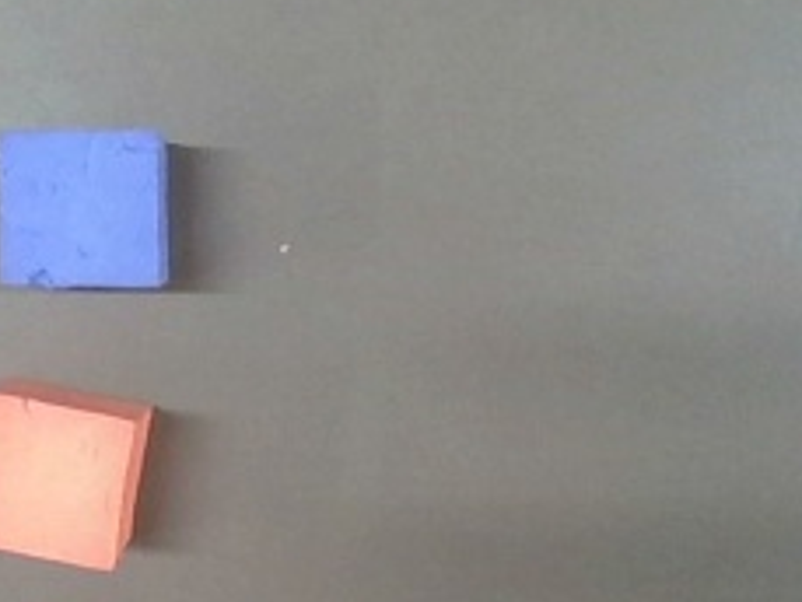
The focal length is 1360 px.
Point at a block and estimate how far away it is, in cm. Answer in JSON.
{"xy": [78, 190], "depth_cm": 51.2}
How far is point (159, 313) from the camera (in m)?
0.58
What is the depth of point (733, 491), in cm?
58.8
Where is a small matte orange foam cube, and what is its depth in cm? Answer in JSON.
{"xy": [61, 453], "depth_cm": 52.9}
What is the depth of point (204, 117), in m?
0.57
